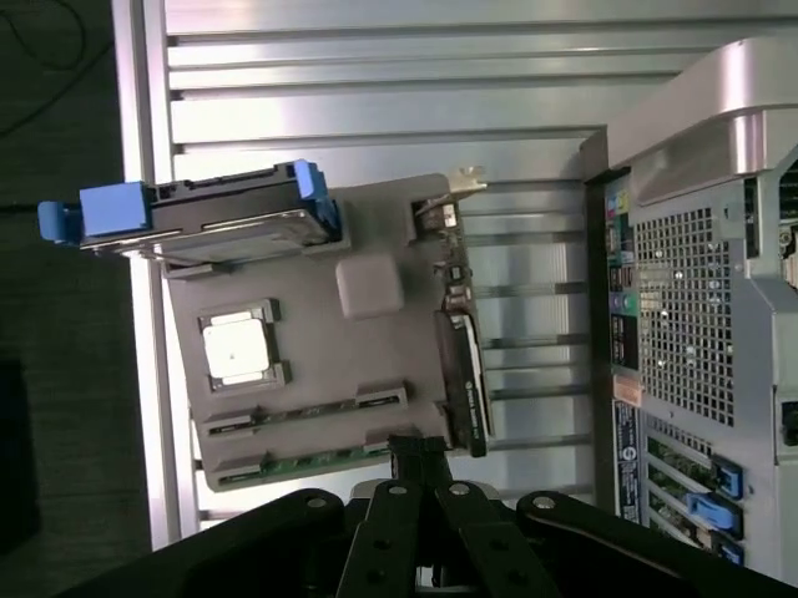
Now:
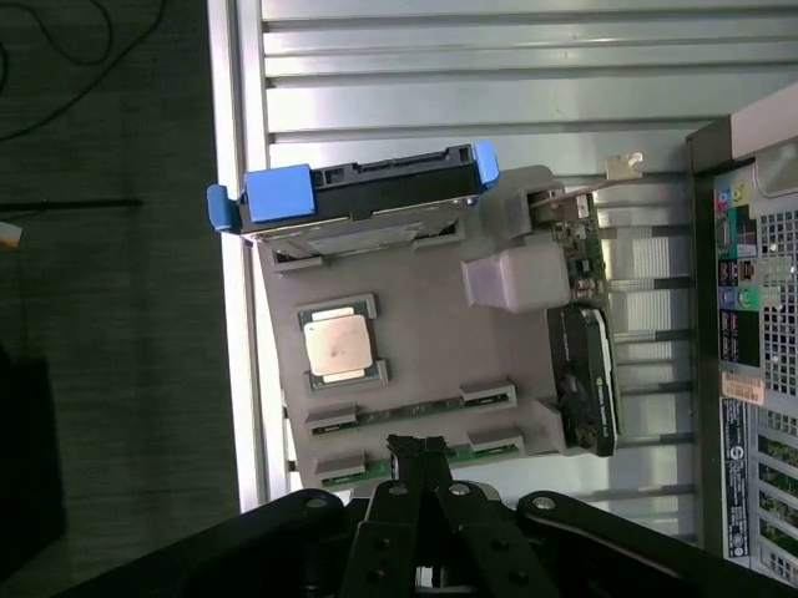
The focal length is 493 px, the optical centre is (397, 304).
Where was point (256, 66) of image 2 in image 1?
[160, 80]
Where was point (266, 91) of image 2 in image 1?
[170, 104]
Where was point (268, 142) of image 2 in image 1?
[174, 153]
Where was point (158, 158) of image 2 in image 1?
hidden
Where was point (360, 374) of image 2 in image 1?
[258, 376]
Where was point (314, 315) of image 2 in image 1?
[213, 320]
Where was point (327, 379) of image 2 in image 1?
[226, 381]
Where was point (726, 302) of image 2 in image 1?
[615, 307]
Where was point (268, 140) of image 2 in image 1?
[174, 150]
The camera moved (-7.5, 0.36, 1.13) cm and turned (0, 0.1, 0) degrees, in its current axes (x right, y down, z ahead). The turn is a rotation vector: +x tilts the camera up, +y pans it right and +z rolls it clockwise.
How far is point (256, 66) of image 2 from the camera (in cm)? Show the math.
Same point in image 1: (160, 80)
Lens distortion: small
With the camera's turn undone = (160, 80) rotated by (0, -0.1, 0) degrees = (159, 80)
Disparity in x = 159 - 256 = -97 px
Pixels from centre = 159 - 397 = -238 px
Depth = (focal length × move right - pixels from centre × move ahead) / disparity = (493 × (-7.5) - (-238) × 1.13) / (-97) = (-3697.5 - (-268.94)) / (-97) = -3428.56 / (-97) = 35.3 cm
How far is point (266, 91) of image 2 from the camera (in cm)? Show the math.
Same point in image 1: (170, 104)
Lens distortion: small
With the camera's turn undone = (170, 104) rotated by (0, -0.1, 0) degrees = (169, 104)
Disparity in x = 169 - 266 = -97 px
Pixels from centre = 169 - 397 = -228 px
Depth = (focal length × move right - pixels from centre × move ahead) / disparity = (493 × (-7.5) - (-228) × 1.13) / (-97) = (-3697.5 - (-257.64)) / (-97) = -3439.86 / (-97) = 35.5 cm
